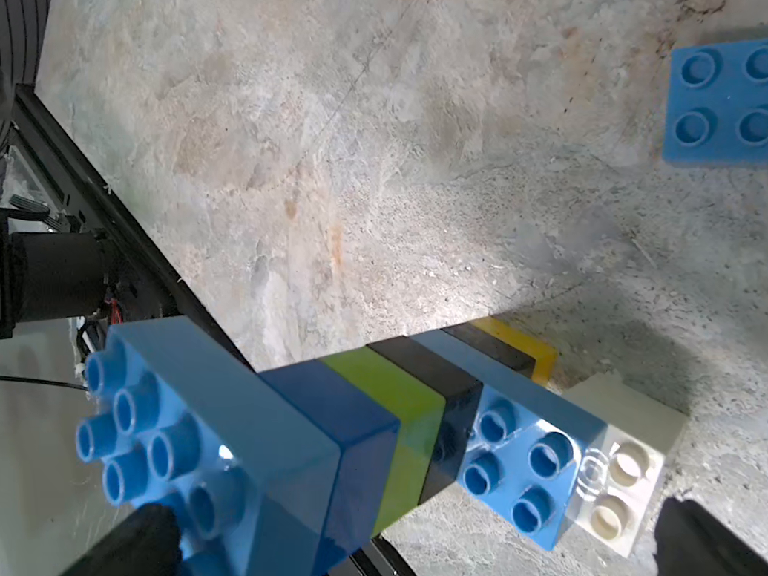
the loose blue square lego brick at (733, 99) forward separation from the jaw tips along the gripper's pointing direction = 81 mm
gripper lateral delta to the loose blue square lego brick at (733, 99) = 90 mm right
Tool tip up/down in camera frame to the loose blue square lego brick at (733, 99) = up
